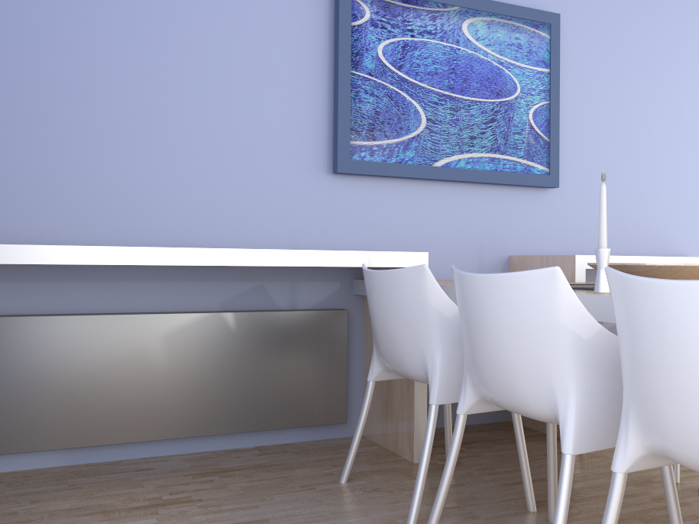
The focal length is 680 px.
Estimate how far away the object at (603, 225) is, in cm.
190.3
